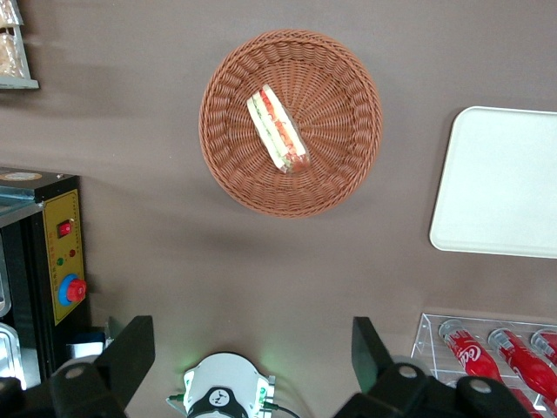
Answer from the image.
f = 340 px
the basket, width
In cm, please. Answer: Roughly 29.0 cm.
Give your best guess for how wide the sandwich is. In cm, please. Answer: 5.3 cm, roughly.
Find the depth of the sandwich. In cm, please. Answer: About 49.7 cm.
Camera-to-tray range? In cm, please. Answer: The camera is 61.0 cm from the tray.
